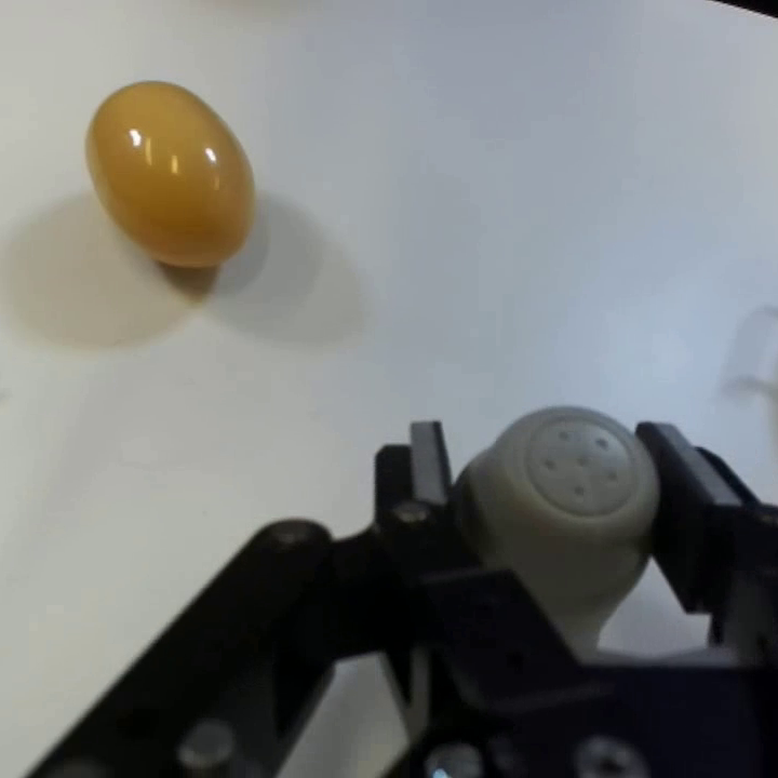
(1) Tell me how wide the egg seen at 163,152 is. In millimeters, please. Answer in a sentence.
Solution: The width across the egg seen at 163,152 works out to 56 mm.
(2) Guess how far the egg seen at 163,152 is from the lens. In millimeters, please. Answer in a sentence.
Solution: The distance between the lens and the egg seen at 163,152 is 214 mm.
